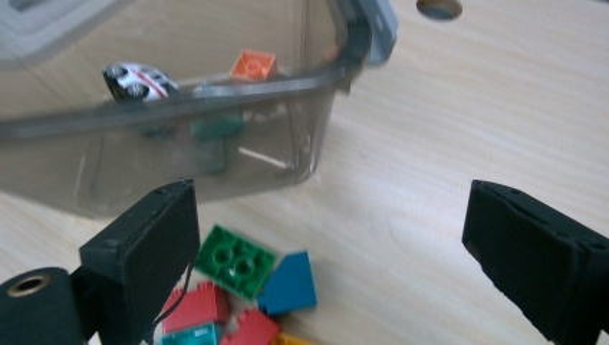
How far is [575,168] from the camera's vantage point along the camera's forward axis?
245mm

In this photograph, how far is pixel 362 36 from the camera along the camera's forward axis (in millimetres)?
136

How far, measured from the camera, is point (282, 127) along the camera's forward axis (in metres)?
0.162

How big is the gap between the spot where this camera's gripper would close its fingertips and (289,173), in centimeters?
11.9

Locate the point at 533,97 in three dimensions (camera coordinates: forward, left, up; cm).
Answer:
(28.0, -20.9, 6.9)

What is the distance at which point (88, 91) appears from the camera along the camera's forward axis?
0.296 metres

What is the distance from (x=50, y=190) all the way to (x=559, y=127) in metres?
0.378

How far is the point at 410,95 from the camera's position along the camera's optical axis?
0.285 meters

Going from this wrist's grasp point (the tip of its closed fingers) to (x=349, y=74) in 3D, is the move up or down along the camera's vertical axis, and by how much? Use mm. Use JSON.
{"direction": "up", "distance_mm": 49}

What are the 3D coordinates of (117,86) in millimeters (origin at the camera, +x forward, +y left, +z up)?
(240, 144, 67)

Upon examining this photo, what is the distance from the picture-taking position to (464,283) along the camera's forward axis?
0.682ft

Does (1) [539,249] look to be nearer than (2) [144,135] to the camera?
Yes

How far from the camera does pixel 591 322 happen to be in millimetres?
61

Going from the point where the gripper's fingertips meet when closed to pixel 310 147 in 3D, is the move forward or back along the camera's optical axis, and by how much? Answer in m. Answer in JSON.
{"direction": "forward", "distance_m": 0.084}

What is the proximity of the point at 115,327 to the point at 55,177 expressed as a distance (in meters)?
0.143

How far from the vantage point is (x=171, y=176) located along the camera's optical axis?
19.3 centimetres

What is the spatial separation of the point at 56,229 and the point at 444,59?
368 mm

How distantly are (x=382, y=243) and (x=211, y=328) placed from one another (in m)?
0.124

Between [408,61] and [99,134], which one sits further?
[408,61]

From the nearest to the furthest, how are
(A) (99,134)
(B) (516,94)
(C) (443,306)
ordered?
(A) (99,134)
(C) (443,306)
(B) (516,94)

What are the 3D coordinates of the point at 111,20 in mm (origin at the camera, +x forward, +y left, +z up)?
(338, 209, 167)

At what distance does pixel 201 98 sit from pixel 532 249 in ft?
0.374

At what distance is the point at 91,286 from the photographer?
60 mm

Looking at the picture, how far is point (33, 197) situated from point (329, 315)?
19.6cm

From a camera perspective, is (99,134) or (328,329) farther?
(328,329)

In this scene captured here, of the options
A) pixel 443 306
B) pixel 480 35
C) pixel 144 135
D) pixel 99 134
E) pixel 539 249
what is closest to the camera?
pixel 539 249

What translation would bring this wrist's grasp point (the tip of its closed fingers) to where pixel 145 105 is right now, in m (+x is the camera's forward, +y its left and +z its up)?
(0.008, 0.070, 0.035)
